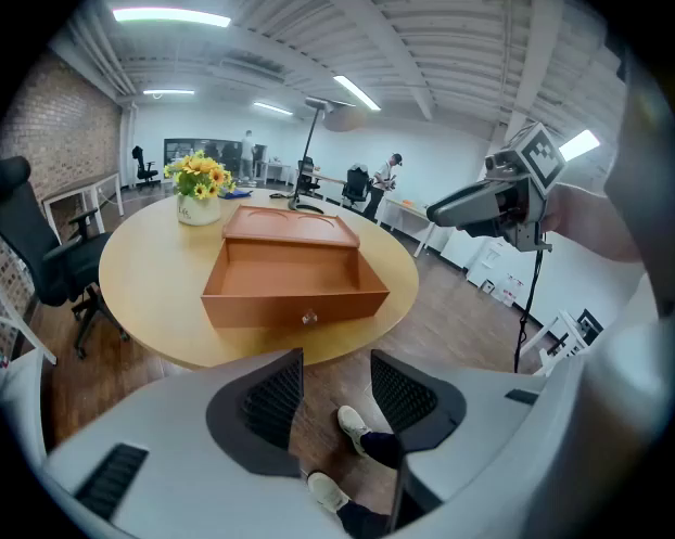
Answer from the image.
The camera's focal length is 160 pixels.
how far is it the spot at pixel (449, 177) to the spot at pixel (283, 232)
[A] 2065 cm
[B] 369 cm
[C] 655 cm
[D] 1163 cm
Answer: [B] 369 cm
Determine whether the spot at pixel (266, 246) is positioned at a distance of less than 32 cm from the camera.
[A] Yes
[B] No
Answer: [A] Yes
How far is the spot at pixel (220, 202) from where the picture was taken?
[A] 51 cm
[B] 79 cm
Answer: [A] 51 cm
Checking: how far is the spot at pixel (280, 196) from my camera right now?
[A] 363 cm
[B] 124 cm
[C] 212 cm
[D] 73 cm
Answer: [D] 73 cm
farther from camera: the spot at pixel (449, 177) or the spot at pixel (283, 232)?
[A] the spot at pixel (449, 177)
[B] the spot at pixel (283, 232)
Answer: [A] the spot at pixel (449, 177)
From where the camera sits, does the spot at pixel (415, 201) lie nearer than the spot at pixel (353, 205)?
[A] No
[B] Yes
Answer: [B] Yes
